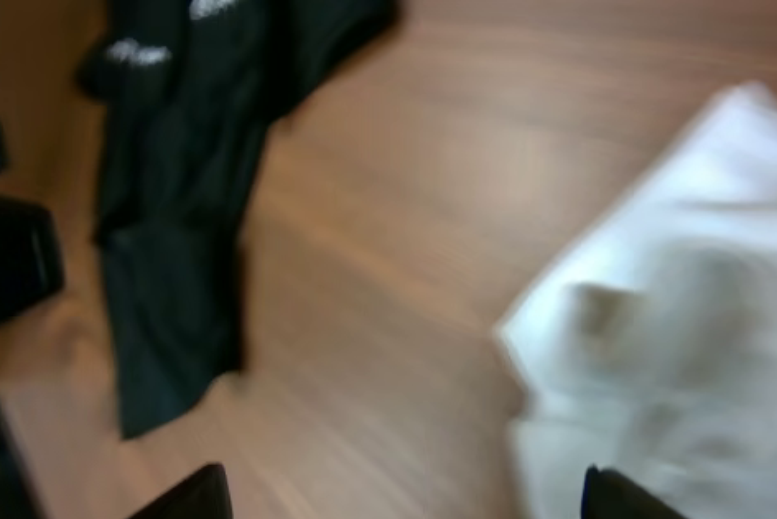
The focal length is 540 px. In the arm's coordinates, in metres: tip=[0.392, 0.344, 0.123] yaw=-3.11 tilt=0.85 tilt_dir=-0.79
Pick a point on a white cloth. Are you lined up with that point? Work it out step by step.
White cloth: pixel (749, 389)
Where the gripper would land if it went straight down: (636, 433)
Error right in the image: about 0.038 m
Error up in the image: about 0.017 m
Image right, in the arm's axes = (cos(yaw), sin(yaw)) = (cos(-3.11), sin(-3.11)) = (-1.000, -0.032)
Image up, in the arm's axes = (-sin(yaw), cos(yaw)) = (0.032, -1.000)
Move = error right * image right + error up * image up = 0.038 * (-1.000, -0.032) + 0.017 * (0.032, -1.000) = (-0.037, -0.018) m
Goal = tip + move = (0.392, 0.344) + (-0.037, -0.018) = (0.355, 0.326) m
Distance to move = sqrt((-0.037)^2 + (-0.018)^2) = 0.041 m
Lined up (within 0.02 m)? 0.041 >= 0.02, so no
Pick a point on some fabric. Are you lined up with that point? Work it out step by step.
Fabric: pixel (201, 66)
Where the gripper would land if it went straight down: (636, 433)
Error right in the image: about -0.317 m
Error up in the image: about 0.262 m
Image right, in the arm's axes = (cos(yaw), sin(yaw)) = (cos(-3.11), sin(-3.11)) = (-1.000, -0.032)
Image up, in the arm's axes = (-sin(yaw), cos(yaw)) = (0.032, -1.000)
Move = error right * image right + error up * image up = -0.317 * (-1.000, -0.032) + 0.262 * (0.032, -1.000) = (0.325, -0.252) m
Goal = tip + move = (0.392, 0.344) + (0.325, -0.252) = (0.717, 0.092) m
Distance to move = sqrt(0.325^2 + (-0.252)^2) = 0.411 m
Lined up (within 0.02 m)? 0.411 >= 0.02, so no
